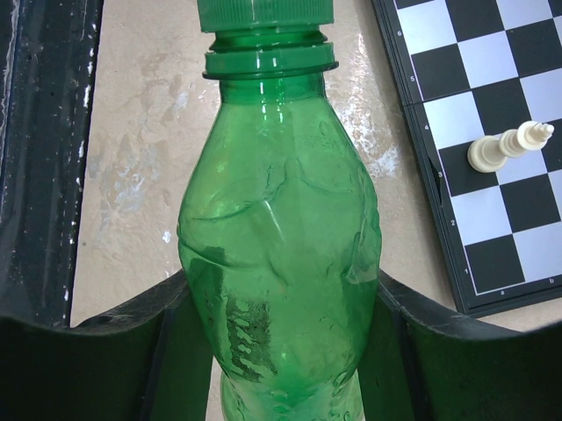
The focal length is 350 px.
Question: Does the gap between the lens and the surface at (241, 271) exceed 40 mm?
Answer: yes

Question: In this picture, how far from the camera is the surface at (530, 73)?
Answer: about 246 mm

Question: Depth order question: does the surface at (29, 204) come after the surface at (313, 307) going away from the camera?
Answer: yes

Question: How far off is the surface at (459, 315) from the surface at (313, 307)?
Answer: about 35 mm

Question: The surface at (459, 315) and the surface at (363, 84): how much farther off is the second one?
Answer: about 189 mm

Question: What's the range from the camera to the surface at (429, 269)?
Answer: about 262 mm

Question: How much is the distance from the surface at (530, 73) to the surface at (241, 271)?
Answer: about 273 mm

